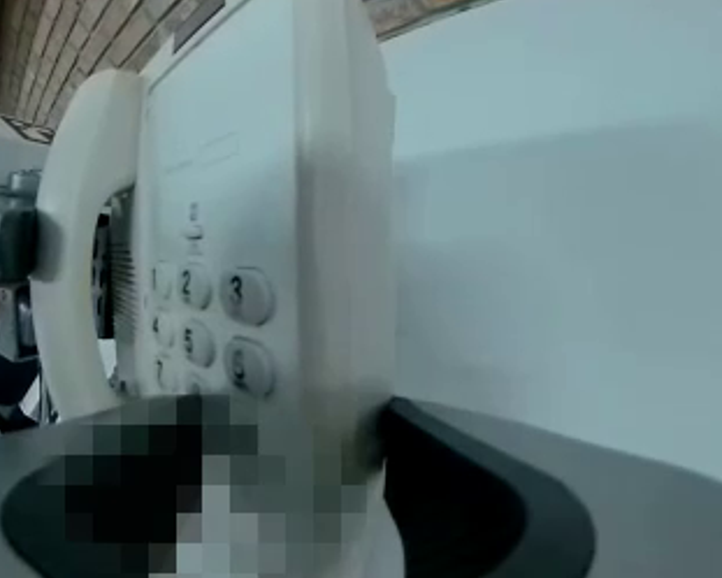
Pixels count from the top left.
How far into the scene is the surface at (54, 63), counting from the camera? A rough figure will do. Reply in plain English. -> The surface at (54, 63) appears at a camera distance of 69 centimetres.
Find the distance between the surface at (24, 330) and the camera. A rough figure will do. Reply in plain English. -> From where the picture was taken, the surface at (24, 330) is about 16 centimetres away.
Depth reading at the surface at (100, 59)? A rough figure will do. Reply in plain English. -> The camera sees the surface at (100, 59) at a depth of 64 centimetres.
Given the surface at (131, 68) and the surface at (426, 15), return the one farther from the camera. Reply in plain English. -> Of the surface at (131, 68) and the surface at (426, 15), the one with the larger depth is the surface at (131, 68).
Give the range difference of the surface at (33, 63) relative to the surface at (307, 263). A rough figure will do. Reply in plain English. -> Relative to the camera, the surface at (33, 63) is deeper than the surface at (307, 263) by 64 centimetres.
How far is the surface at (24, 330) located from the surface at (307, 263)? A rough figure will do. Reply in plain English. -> Between the surface at (24, 330) and the surface at (307, 263), the distance is 22 centimetres.
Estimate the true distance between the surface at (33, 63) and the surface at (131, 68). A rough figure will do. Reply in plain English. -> In the real scene, the surface at (33, 63) and the surface at (131, 68) are separated by 56 centimetres, point to point.
